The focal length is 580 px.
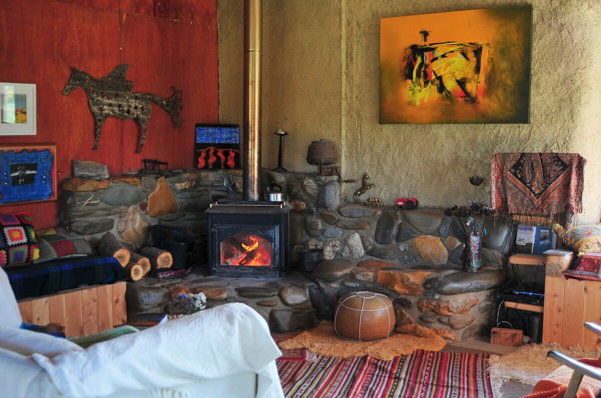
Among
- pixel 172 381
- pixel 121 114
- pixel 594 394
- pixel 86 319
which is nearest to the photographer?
pixel 172 381

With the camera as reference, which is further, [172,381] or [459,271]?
[459,271]

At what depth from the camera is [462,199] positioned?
479 centimetres

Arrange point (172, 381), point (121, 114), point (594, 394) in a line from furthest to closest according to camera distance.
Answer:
point (121, 114) → point (594, 394) → point (172, 381)

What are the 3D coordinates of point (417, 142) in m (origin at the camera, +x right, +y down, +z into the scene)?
(0.99, -0.48, 4.93)

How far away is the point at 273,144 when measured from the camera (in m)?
5.52

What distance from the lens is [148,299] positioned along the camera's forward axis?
176 inches

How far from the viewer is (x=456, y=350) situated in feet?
13.6

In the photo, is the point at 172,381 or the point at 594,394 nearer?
the point at 172,381

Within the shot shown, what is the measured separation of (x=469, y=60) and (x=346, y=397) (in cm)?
279

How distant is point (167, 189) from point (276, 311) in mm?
1583

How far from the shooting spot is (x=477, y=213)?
4.53 metres

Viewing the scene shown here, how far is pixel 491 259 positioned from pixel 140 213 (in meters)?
2.97

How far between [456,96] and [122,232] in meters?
3.00

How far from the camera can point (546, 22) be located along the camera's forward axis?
438cm

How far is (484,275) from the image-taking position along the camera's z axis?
174 inches

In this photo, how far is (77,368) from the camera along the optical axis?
64.9 inches

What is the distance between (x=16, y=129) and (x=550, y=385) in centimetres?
392

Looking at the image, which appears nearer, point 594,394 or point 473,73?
point 594,394

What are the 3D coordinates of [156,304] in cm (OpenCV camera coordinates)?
(-112, 82, 450)

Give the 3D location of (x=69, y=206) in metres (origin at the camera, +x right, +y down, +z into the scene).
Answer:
(-1.84, 0.06, 4.62)

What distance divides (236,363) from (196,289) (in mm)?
2717

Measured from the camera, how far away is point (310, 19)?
17.0 ft
